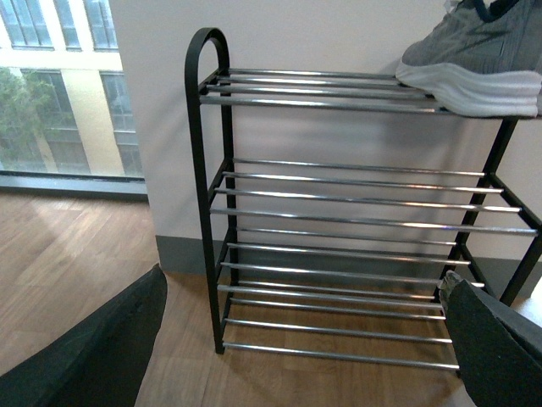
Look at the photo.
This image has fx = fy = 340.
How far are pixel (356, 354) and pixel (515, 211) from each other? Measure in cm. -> 39.8 cm
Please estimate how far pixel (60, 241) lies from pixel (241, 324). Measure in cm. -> 63.2 cm
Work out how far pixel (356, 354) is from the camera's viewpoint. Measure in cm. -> 67.2 cm
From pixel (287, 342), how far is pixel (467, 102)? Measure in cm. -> 55.5 cm
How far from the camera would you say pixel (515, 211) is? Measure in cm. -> 44.5 cm
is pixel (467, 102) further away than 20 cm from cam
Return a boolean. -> true
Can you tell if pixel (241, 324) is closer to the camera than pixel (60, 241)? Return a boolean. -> true
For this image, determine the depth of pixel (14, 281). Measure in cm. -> 83.6 cm
